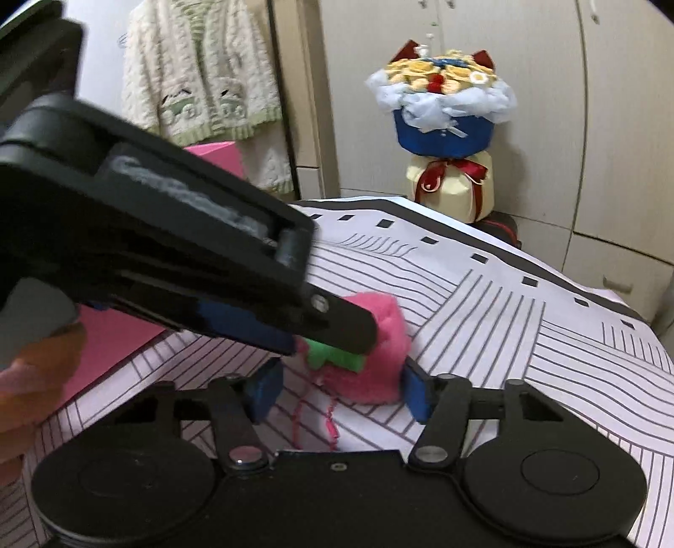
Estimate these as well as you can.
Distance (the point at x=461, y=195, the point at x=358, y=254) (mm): 397
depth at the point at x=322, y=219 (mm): 374
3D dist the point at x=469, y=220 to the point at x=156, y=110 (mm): 960
